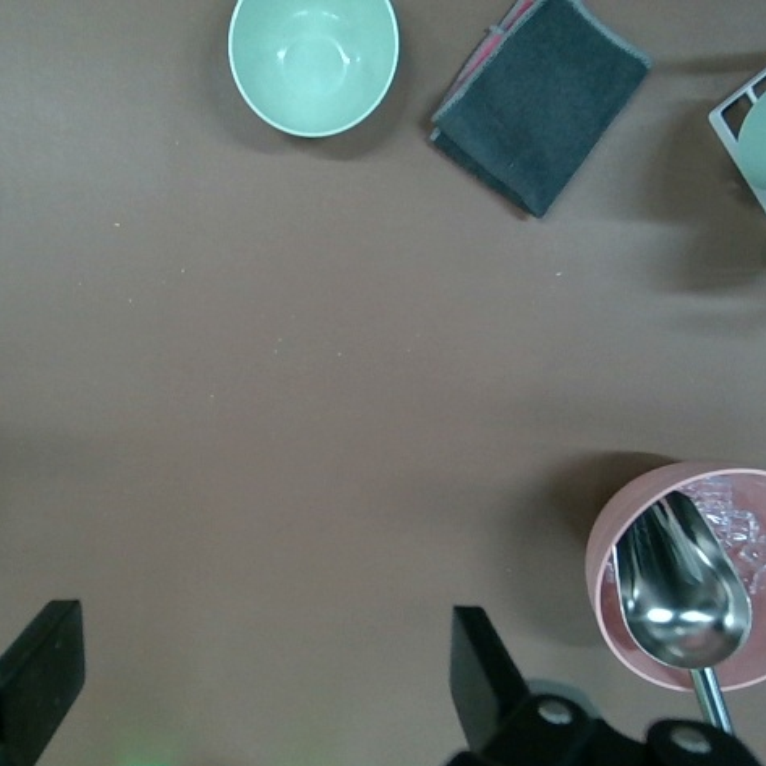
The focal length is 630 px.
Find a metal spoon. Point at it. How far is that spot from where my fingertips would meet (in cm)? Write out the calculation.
Where the fingertips would meet: at (272, 619), depth: about 16.4 cm
Metal spoon: at (685, 603), depth: about 52.2 cm
Forward = object depth - fingertip depth = 52.2 - 16.4 = 35.8 cm
Right of the fingertips: about 32.4 cm
Down from the fingertips: about 11.9 cm
Distance = sqrt(forward^2 + right^2 + down^2) = sqrt(35.8^2 + 32.4^2 + 11.9^2) = 49.7 cm
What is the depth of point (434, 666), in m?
0.625
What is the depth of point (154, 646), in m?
0.622
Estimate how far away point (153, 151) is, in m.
0.510
